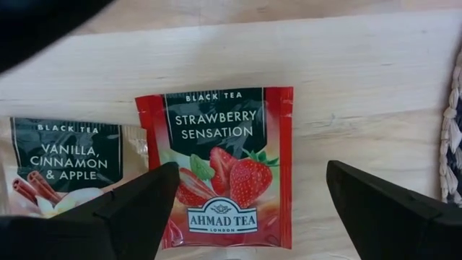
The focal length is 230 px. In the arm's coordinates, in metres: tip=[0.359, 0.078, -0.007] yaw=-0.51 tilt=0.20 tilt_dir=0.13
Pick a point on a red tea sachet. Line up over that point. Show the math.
Red tea sachet: pixel (220, 130)
Spot straight below the gripper: (254, 172)
Gap right in the picture ≈ -0.015 m
Gap up in the picture ≈ 0.021 m
Picture right, in the arm's axes = (cos(yaw), sin(yaw)) = (cos(-0.51), sin(-0.51)) = (0.873, -0.488)
Picture up, in the arm's axes = (-sin(yaw), cos(yaw)) = (0.488, 0.873)
Move = gap right × picture right + gap up × picture up = -0.015 × (0.873, -0.488) + 0.021 × (0.488, 0.873) = (-0.003, 0.026) m
Goal = tip + move = (0.359, 0.078) + (-0.003, 0.026) = (0.356, 0.104) m
Distance to move = √((-0.003)² + 0.026²) = 0.026 m
Lined up to begin with (within 0.02 m)? 0.026 ≥ 0.02, so no
